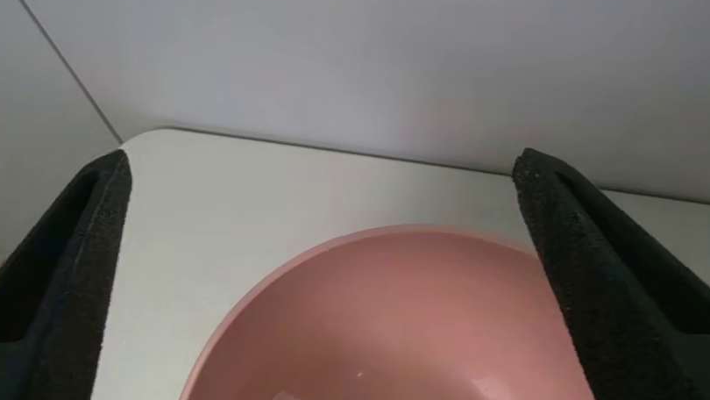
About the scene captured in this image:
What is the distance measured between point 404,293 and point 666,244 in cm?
13.0

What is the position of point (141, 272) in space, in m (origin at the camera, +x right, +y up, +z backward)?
(-0.103, -0.035, -0.263)

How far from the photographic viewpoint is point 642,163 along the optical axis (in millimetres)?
255

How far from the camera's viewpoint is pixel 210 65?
9.24 inches

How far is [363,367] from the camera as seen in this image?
0.222 m

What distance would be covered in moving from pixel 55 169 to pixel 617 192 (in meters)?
0.337

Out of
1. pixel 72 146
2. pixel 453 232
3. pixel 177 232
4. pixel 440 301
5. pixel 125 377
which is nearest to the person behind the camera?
pixel 453 232

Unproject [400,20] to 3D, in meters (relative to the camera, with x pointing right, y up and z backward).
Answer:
(0.015, 0.062, -0.197)

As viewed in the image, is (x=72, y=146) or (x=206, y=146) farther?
(x=72, y=146)

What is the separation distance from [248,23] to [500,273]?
126 mm

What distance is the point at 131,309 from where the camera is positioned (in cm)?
25.6

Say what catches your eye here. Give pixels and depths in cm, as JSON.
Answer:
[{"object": "pink bowl", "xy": [391, 330], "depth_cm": 22.0}]

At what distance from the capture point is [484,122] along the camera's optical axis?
24.5 cm

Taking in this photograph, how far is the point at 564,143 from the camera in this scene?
0.820 feet

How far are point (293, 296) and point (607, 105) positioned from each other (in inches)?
5.39

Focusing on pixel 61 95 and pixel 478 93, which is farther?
pixel 61 95

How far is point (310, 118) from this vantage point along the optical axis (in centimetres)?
26.2

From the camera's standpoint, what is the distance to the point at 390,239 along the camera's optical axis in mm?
192
